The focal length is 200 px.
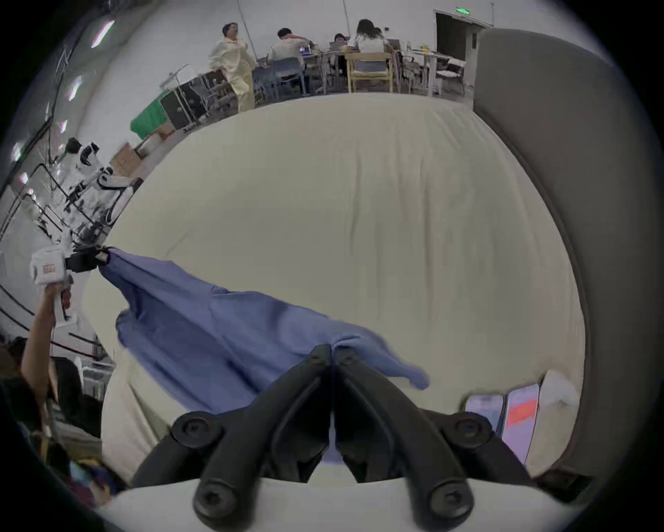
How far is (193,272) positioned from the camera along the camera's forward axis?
36.7cm

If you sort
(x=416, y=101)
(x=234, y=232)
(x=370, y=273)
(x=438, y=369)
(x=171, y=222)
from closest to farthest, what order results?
(x=438, y=369) → (x=370, y=273) → (x=234, y=232) → (x=171, y=222) → (x=416, y=101)

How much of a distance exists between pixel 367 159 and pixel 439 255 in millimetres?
303

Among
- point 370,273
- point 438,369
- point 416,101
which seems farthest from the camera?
point 416,101

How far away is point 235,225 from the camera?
0.405 m

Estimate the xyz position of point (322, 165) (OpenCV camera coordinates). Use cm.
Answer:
(-2.4, -25.2, 45.3)

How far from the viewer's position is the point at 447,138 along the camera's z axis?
465 millimetres

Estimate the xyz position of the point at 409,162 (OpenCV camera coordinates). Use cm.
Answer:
(19.2, -25.5, 41.7)

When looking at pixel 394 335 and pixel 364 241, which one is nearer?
pixel 394 335

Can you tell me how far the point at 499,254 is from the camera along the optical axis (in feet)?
0.908

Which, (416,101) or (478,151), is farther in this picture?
(416,101)

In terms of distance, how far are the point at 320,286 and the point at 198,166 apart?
0.782 meters

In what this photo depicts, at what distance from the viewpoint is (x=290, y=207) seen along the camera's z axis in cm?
39.8

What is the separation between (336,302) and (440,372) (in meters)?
0.186

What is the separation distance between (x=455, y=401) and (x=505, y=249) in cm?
28.1

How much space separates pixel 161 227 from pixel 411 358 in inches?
30.29

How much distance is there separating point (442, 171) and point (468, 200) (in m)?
0.102

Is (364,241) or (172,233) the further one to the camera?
(172,233)

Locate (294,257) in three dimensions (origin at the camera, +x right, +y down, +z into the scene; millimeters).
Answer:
(-66, -16, 339)

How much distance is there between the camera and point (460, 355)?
224 millimetres

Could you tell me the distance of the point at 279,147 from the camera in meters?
0.549

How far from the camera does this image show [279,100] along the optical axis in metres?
2.677

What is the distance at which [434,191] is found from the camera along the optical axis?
1.191 ft
